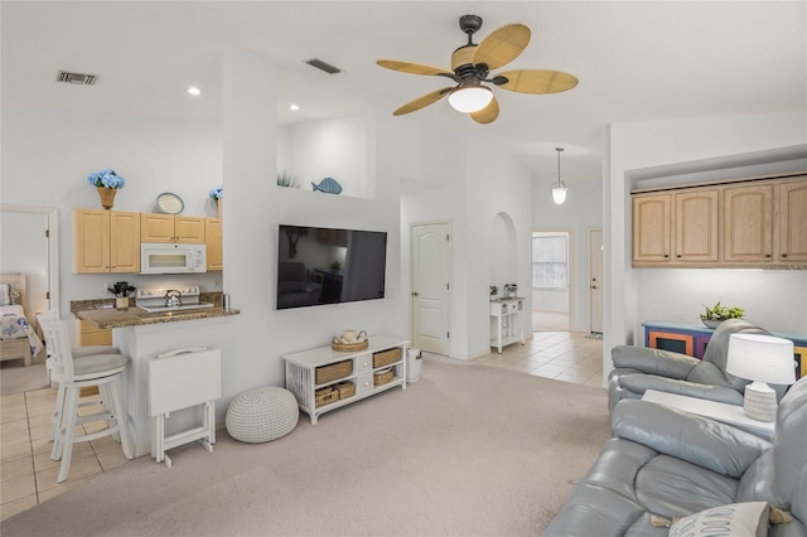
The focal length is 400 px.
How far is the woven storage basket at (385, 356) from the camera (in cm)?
422.3
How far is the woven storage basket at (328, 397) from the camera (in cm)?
361.8
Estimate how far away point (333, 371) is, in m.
3.666
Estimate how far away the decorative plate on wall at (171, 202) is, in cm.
496.5
